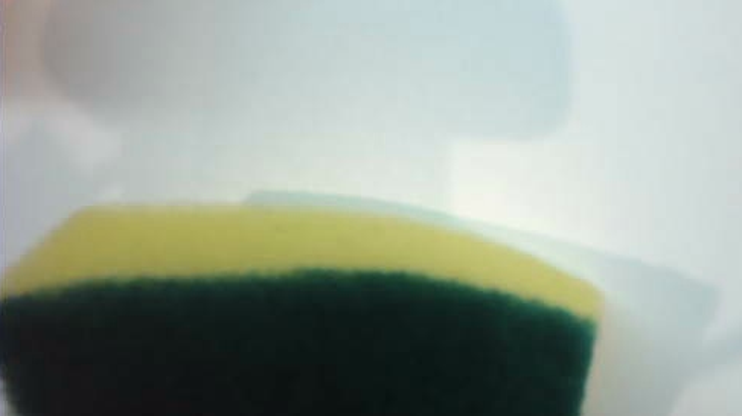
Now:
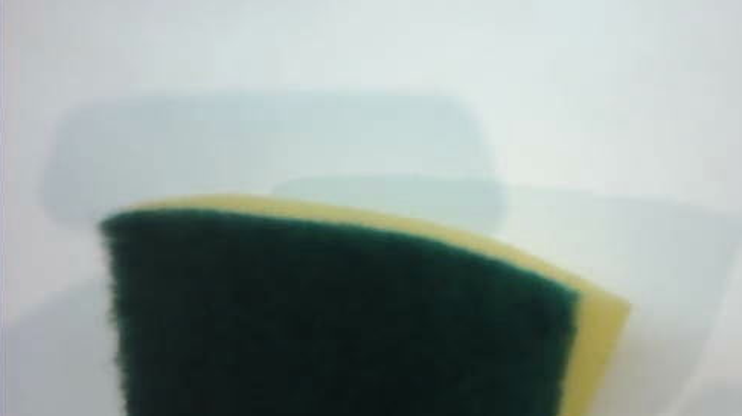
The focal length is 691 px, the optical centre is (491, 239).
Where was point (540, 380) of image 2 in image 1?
moved
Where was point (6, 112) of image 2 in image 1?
out of view
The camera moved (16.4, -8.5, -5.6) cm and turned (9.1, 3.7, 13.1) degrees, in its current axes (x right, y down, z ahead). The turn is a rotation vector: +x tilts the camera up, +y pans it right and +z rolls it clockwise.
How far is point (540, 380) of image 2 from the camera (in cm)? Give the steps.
Match in image 1: it moved, so can't triangulate
Estimated depth: about 11.5 cm
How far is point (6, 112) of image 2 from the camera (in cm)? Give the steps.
Match in image 1: out of view, so can't triangulate
Estimated depth: about 14.2 cm
